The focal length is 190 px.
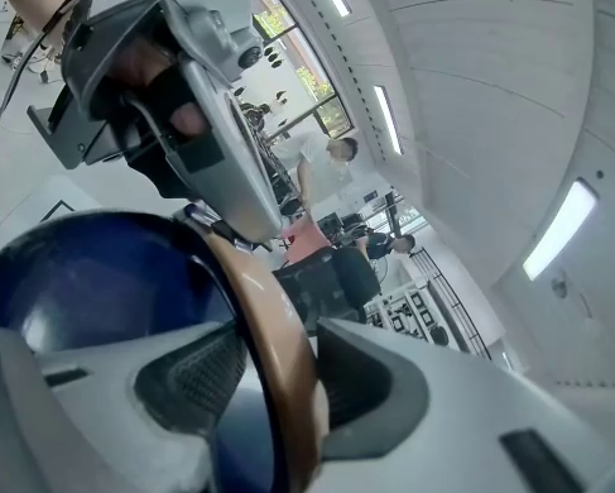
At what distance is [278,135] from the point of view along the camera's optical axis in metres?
3.796

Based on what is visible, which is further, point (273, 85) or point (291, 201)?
point (273, 85)

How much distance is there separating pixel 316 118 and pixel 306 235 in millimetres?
2891

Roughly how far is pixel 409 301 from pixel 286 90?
438.5 cm

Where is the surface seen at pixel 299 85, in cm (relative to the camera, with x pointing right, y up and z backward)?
(-7.4, 322.1, -307.1)

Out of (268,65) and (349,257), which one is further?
(268,65)

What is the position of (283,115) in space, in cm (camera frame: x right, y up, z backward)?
(-46.0, 277.3, -348.6)

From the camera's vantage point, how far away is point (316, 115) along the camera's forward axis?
360.7cm

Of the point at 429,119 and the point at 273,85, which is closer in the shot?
the point at 429,119

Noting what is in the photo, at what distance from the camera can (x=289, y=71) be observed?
9.266 feet

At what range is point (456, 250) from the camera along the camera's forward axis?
2959mm

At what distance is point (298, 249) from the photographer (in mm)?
2569

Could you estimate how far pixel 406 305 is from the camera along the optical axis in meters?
2.795

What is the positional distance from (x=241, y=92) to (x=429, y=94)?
3.285m

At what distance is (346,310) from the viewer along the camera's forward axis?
944mm

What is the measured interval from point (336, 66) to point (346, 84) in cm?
40.4

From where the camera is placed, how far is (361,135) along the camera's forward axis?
3.934m

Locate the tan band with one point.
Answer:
(292, 373)
